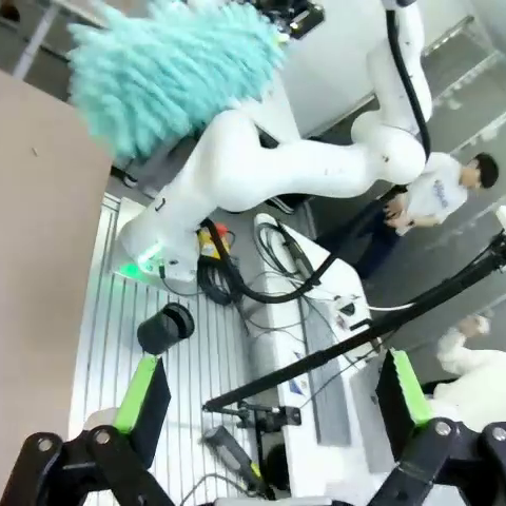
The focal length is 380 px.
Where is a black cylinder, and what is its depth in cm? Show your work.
Pixel: (164, 329)
Endpoints: (141, 345), (189, 313)
Apparent size = √((189 − 141)² + (345 − 313)²) = 58 px
Physical size ≈ 10.6 cm
Distance = focal length × physical size / apparent size = 380 × 10.6 / 58 = 69.4 cm
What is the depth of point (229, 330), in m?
0.870
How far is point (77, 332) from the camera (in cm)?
56.3
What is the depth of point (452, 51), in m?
2.632
